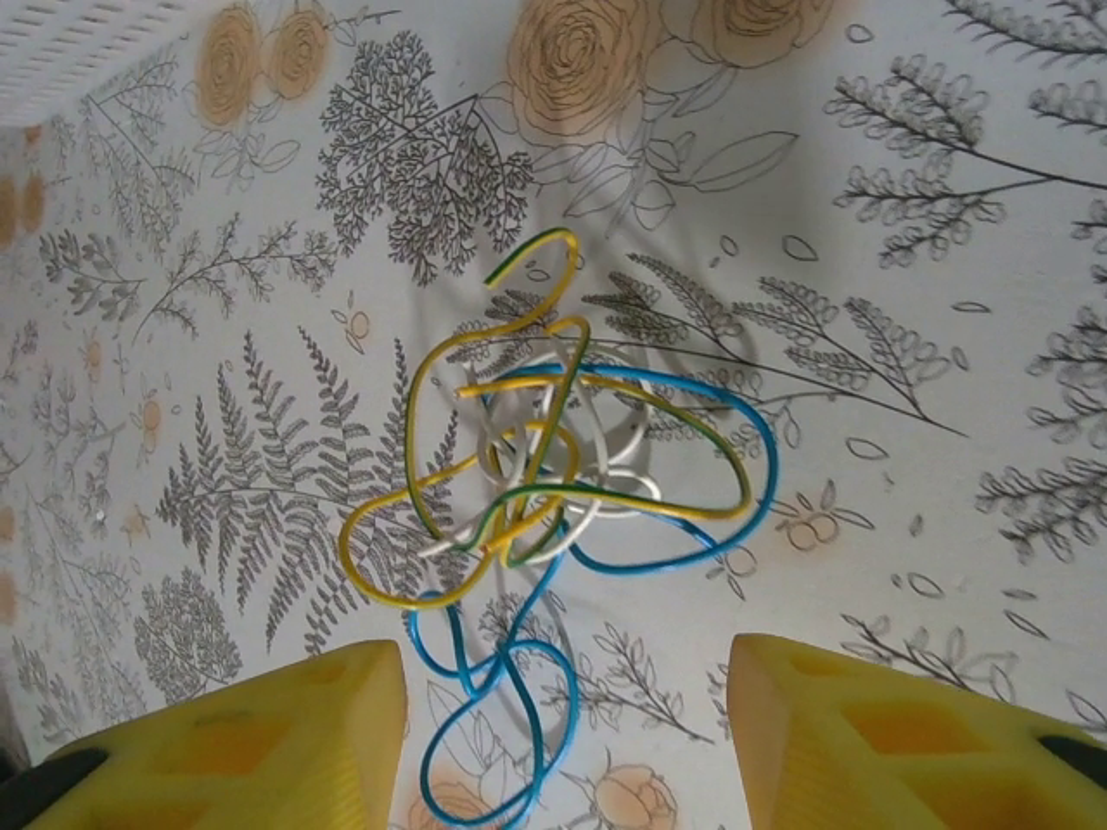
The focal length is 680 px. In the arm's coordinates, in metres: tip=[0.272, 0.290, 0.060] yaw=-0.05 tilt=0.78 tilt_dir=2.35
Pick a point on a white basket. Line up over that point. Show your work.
White basket: pixel (63, 47)
Where the gripper would land: (703, 608)
Gap right in the image ≈ -0.202 m
Gap up in the image ≈ 0.167 m
Image right, in the arm's axes = (cos(yaw), sin(yaw)) = (cos(-0.05), sin(-0.05)) = (0.999, -0.050)
Image up, in the arm's axes = (-sin(yaw), cos(yaw)) = (0.050, 0.999)
Move = gap right × image right + gap up × image up = -0.202 × (0.999, -0.050) + 0.167 × (0.050, 0.999) = (-0.193, 0.177) m
Goal = tip + move = (0.272, 0.290) + (-0.193, 0.177) = (0.079, 0.467) m
Distance to move = √((-0.193)² + 0.177²) = 0.262 m
Lined up to begin with (within 0.02 m)? 0.262 ≥ 0.02, so no
